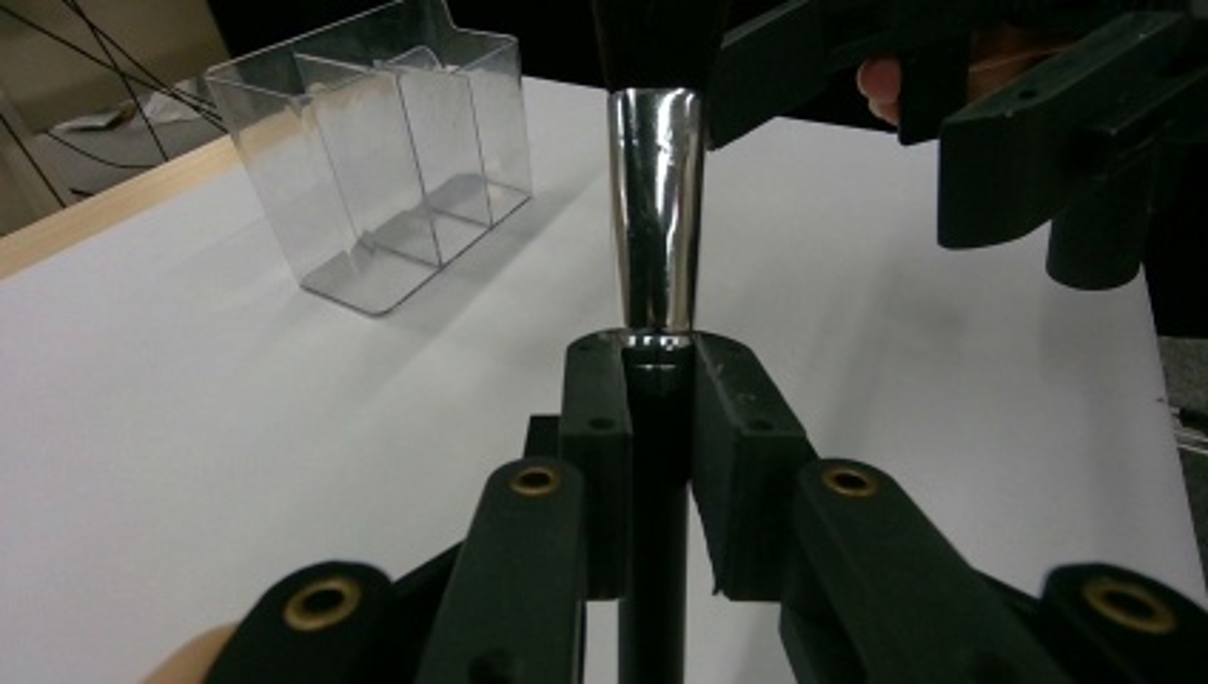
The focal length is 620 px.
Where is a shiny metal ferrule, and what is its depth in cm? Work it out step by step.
Position in the image: (656, 118)
Edges: (658, 89), (658, 332)
Size in the image = 332 − 89 = 243 px
Physical size ≈ 3.2 cm
Depth = focal length × physical size ÷ size in the image = 620 × 3.2 ÷ 243 = 8.2 cm
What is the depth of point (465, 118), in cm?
28.1
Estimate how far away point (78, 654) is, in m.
0.173
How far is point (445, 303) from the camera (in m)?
0.287
